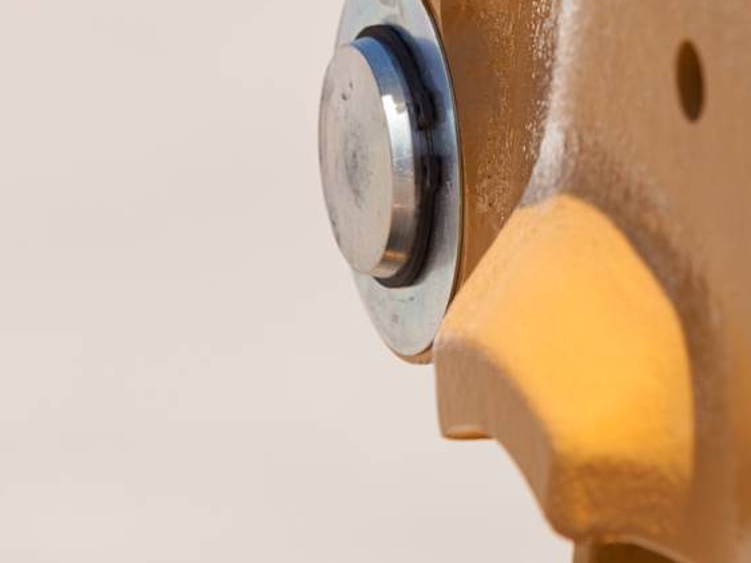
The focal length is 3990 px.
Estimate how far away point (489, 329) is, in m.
0.717
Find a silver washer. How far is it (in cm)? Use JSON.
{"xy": [444, 149], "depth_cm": 81.1}
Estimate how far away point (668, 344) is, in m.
0.695
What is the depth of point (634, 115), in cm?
71.6
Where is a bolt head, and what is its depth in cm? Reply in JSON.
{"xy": [373, 159], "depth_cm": 81.9}
